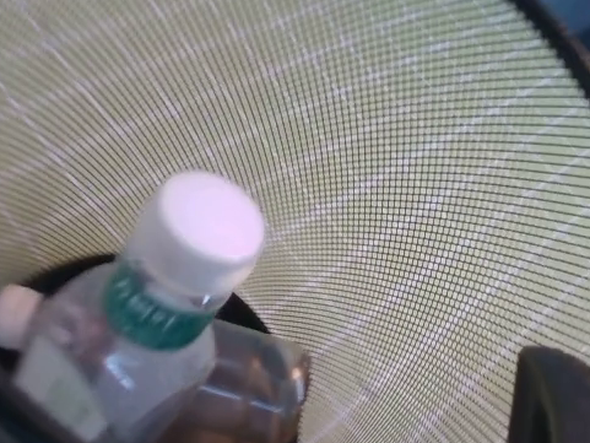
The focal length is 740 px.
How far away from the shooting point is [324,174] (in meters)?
0.522

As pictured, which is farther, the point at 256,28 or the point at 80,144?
the point at 256,28

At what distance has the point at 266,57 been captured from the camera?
536 millimetres

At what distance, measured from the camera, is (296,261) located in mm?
480

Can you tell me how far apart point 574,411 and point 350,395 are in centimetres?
36.1

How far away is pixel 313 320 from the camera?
1.518 feet

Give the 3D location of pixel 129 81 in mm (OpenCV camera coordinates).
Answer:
(-109, -92, 495)

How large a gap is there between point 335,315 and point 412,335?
2.08 inches

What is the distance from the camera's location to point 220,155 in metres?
0.503

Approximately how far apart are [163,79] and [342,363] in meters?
0.226

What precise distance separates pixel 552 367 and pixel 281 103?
44.5cm

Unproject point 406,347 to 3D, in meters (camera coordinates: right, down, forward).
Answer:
(0.071, 0.081, 0.470)

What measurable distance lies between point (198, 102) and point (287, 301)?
15.4cm

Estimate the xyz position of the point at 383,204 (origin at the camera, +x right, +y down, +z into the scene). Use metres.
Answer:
(0.062, -0.012, 0.516)

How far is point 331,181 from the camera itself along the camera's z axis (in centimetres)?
52.1

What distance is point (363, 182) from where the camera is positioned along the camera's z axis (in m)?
0.521

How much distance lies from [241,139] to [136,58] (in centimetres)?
8.7

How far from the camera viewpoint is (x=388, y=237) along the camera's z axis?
1.667ft

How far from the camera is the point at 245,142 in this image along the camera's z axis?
0.514 metres
